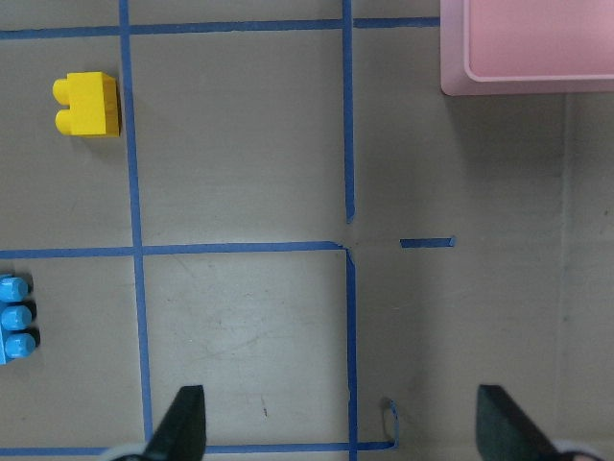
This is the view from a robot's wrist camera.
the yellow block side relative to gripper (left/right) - left
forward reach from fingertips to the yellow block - 31.6 cm
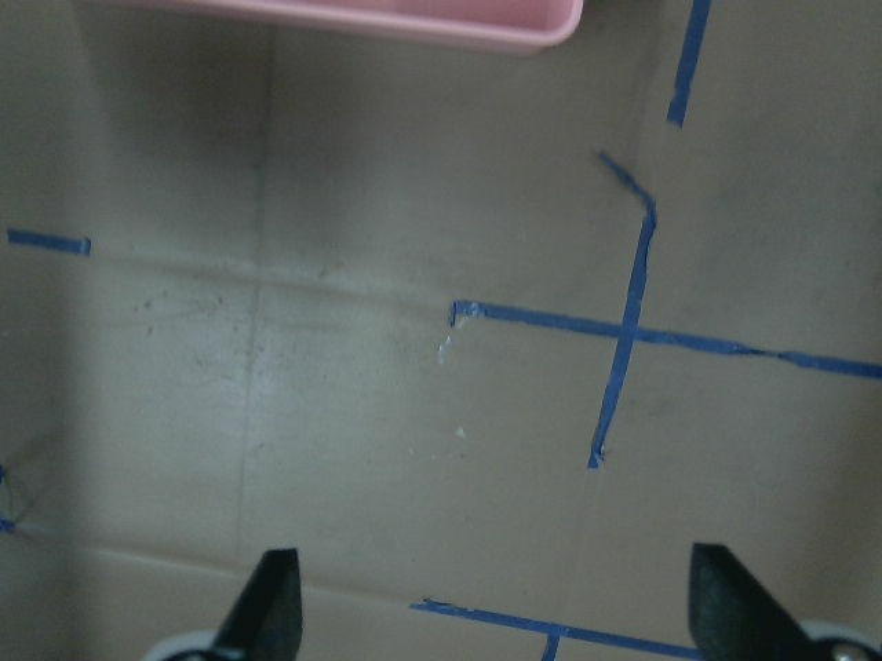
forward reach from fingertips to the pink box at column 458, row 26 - 15.5 cm
